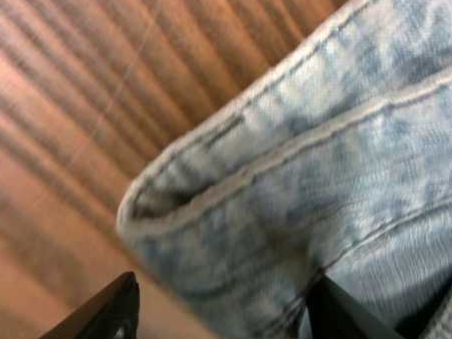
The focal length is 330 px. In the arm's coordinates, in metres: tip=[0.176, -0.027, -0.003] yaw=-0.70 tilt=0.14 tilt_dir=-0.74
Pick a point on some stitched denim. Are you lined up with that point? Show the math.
Stitched denim: pixel (337, 179)
Spot straight below the gripper: (221, 281)
Error right in the image ≈ 0.032 m
Error up in the image ≈ 0.032 m
Image right, in the arm's axes = (cos(yaw), sin(yaw)) = (cos(-0.70), sin(-0.70)) = (0.765, -0.644)
Image up, in the arm's axes = (-sin(yaw), cos(yaw)) = (0.644, 0.765)
Move = error right · image right + error up · image up = 0.032 · (0.765, -0.644) + 0.032 · (0.644, 0.765) = (0.045, 0.004) m
Goal = tip + move = (0.176, -0.027) + (0.045, 0.004) = (0.221, -0.023) m
Distance to move = √(0.045² + 0.004²) = 0.045 m
Lined up (within 0.02 m)? 0.045 ≥ 0.02, so no
